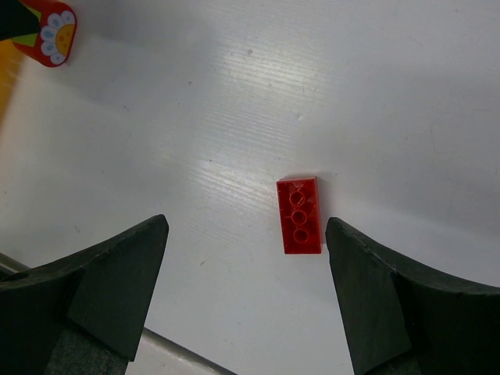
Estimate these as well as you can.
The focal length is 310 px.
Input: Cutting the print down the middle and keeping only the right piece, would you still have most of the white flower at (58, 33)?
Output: no
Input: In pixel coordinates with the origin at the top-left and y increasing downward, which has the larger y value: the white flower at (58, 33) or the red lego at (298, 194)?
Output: the red lego
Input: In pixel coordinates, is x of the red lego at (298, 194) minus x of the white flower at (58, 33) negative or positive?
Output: positive
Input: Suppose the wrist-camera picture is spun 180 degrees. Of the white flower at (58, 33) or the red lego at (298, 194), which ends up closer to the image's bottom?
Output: the white flower
